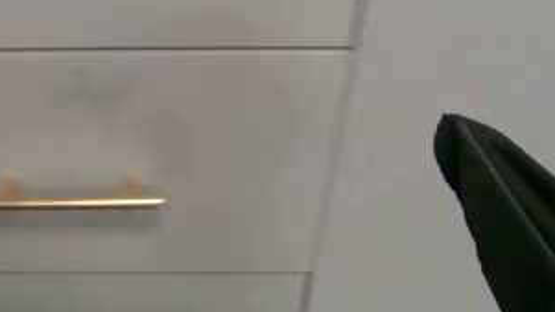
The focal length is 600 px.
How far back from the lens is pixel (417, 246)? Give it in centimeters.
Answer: 54 cm
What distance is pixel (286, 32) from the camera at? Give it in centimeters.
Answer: 38 cm
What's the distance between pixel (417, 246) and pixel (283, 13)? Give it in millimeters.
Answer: 264 mm
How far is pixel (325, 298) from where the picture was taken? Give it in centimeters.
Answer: 58 cm
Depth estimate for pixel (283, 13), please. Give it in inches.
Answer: 14 in
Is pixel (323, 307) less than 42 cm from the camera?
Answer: no
